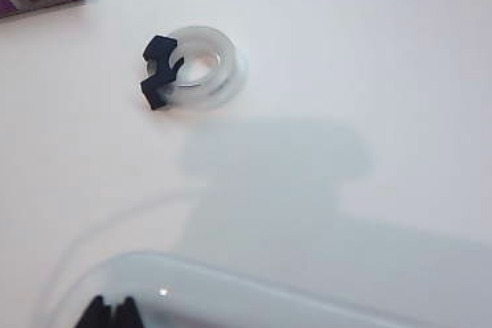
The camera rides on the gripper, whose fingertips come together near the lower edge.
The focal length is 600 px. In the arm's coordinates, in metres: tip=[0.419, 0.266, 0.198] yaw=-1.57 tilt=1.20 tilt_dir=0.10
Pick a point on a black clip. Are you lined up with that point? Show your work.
Black clip: pixel (159, 50)
Going straight down, the gripper lands: below the image
Error right in the image ≈ -0.041 m
Error up in the image ≈ 0.187 m
Image right, in the arm's axes = (cos(yaw), sin(yaw)) = (cos(-1.57), sin(-1.57)) = (0.001, -1.000)
Image up, in the arm's axes = (-sin(yaw), cos(yaw)) = (1.000, 0.001)
Move = error right * image right + error up * image up = -0.041 * (0.001, -1.000) + 0.187 * (1.000, 0.001) = (0.187, 0.041) m
Goal = tip + move = (0.419, 0.266) + (0.187, 0.041) = (0.606, 0.307) m
Length of the move = sqrt(0.187^2 + 0.041^2) = 0.191 m
Lined up (within 0.02 m)? 0.191 >= 0.02, so no
